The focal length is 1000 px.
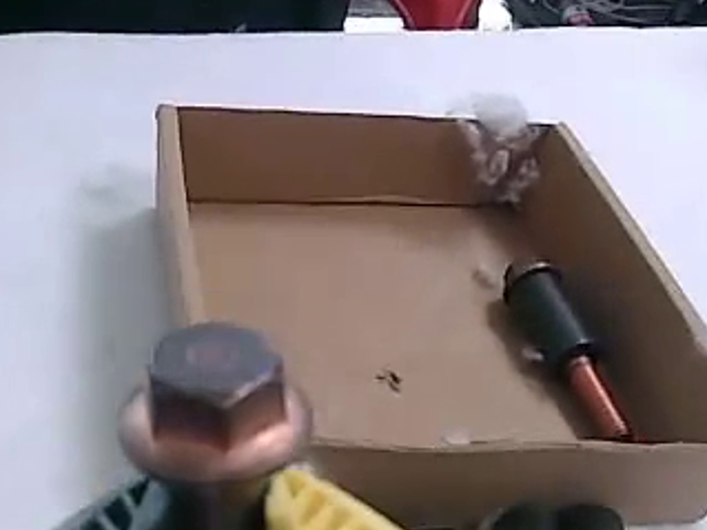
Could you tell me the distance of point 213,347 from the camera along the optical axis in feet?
0.367

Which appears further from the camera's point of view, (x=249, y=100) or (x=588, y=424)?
(x=249, y=100)

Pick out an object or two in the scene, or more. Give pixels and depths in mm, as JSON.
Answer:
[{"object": "copper bolt", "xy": [213, 418], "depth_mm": 106}]

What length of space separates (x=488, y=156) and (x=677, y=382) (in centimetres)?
12.5

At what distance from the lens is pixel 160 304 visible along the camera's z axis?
33.8cm

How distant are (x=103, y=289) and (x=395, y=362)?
10.4 centimetres

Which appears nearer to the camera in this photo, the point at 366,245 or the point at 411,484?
the point at 411,484

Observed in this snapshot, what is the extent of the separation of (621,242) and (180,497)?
0.903 ft

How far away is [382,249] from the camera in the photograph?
0.398m

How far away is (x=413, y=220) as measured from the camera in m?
0.417

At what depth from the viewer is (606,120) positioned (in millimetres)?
568

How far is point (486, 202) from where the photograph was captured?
427 millimetres

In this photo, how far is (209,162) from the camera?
14.69 inches

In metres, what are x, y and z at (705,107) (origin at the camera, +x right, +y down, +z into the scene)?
(0.209, -0.093, 0.624)

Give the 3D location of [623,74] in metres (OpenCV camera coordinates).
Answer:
(0.162, -0.115, 0.629)

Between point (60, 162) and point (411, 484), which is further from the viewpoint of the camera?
point (60, 162)

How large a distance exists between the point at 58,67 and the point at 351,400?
0.715 ft

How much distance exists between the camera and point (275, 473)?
0.366ft
